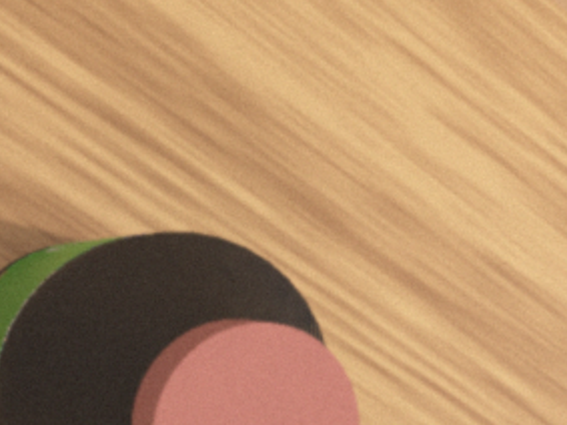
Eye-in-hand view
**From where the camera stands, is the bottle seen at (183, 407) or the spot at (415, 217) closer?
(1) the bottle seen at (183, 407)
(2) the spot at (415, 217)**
(1) the bottle seen at (183, 407)

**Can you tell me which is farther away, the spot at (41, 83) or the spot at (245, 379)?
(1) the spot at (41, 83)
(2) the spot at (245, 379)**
(1) the spot at (41, 83)

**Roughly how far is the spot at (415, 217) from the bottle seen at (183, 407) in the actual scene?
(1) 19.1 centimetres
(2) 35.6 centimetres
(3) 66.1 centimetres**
(1) 19.1 centimetres

